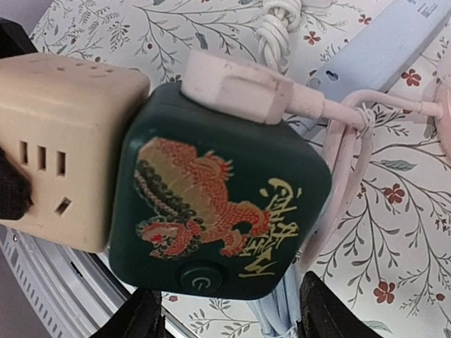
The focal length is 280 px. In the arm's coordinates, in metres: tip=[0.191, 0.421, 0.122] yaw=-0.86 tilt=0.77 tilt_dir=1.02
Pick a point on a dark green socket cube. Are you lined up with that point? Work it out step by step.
Dark green socket cube: at (221, 195)
Spot straight below the gripper: (230, 287)
Error right in the picture ≈ 0.009 m (measured in the arm's xy plane; from this camera angle, the point appears left of the landing spot)
Error up in the picture ≈ 0.030 m
Picture right, in the arm's axes = (cos(yaw), sin(yaw)) = (cos(-0.86), sin(-0.86)) = (0.652, -0.758)
Picture up, in the arm's axes = (-sin(yaw), cos(yaw)) = (0.758, 0.652)
Move = error right * picture right + error up * picture up = 0.009 * (0.652, -0.758) + 0.030 * (0.758, 0.652) = (0.029, 0.013) m
Target = tip + move = (0.191, 0.421) + (0.029, 0.013) = (0.220, 0.434) m
Distance to move = sqrt(0.029^2 + 0.013^2) = 0.032 m
Lined up (within 0.02 m)? 0.032 >= 0.02, so no
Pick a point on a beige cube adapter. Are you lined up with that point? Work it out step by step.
Beige cube adapter: at (58, 112)
Spot straight below the gripper: (230, 287)
Error right in the picture ≈ -0.029 m
Error up in the picture ≈ 0.050 m
Picture right, in the arm's axes = (cos(yaw), sin(yaw)) = (cos(-0.86), sin(-0.86)) = (0.652, -0.758)
Picture up, in the arm's axes = (-sin(yaw), cos(yaw)) = (0.758, 0.652)
Move = error right * picture right + error up * picture up = -0.029 * (0.652, -0.758) + 0.050 * (0.758, 0.652) = (0.019, 0.055) m
Target = tip + move = (0.191, 0.421) + (0.019, 0.055) = (0.210, 0.476) m
Distance to move = sqrt(0.019^2 + 0.055^2) = 0.058 m
Lined up (within 0.02 m)? 0.058 >= 0.02, so no
